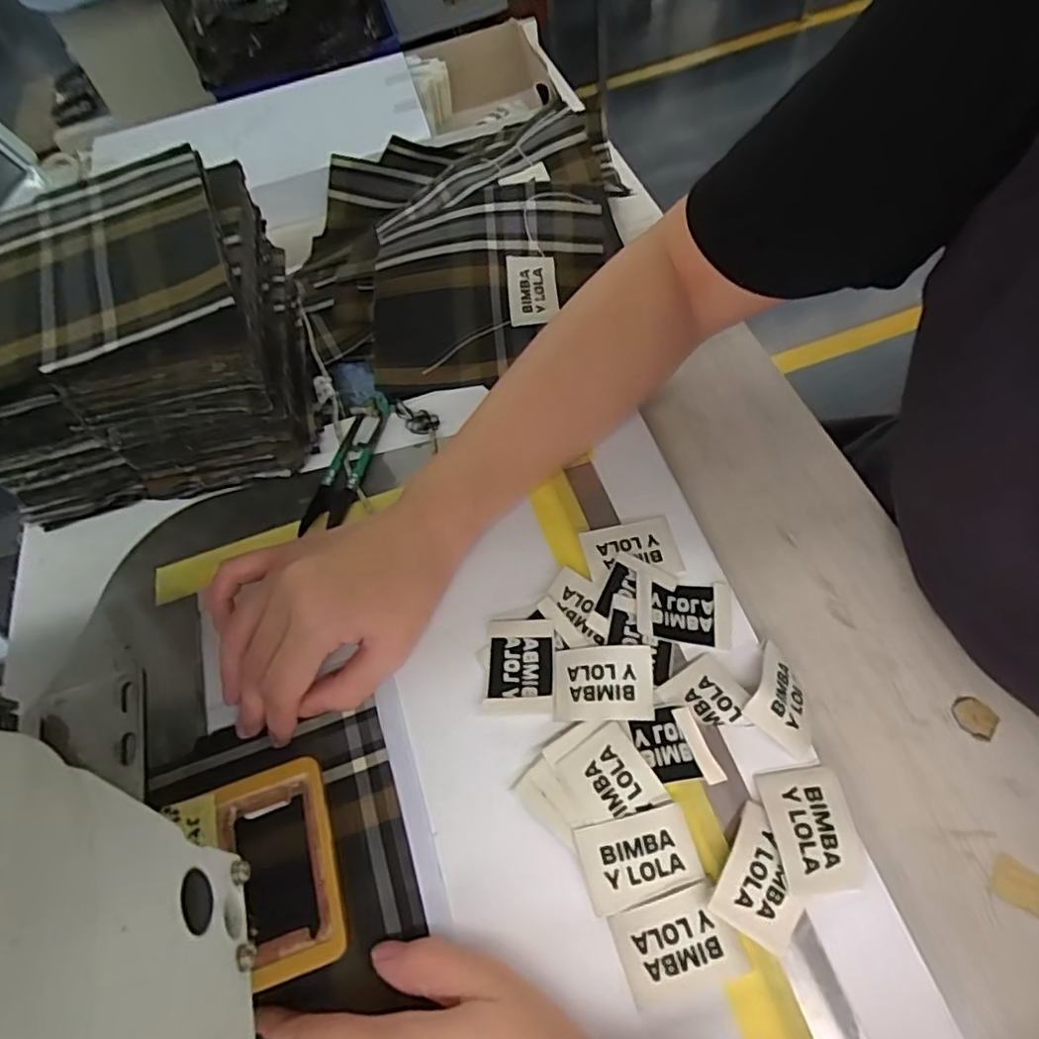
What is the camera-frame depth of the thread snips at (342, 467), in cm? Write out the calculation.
Edges: (377, 393), (302, 537)
Physical size across the line of sight ~ 9.9 cm
Size in pixels = sqrt((377 - 302)**2 + (537 - 393)**2) = 162 px
Focal length ~ 620 px
Depth = focal length * physical size / size in pixels = 620 * 9.9 / 162 = 37.9 cm
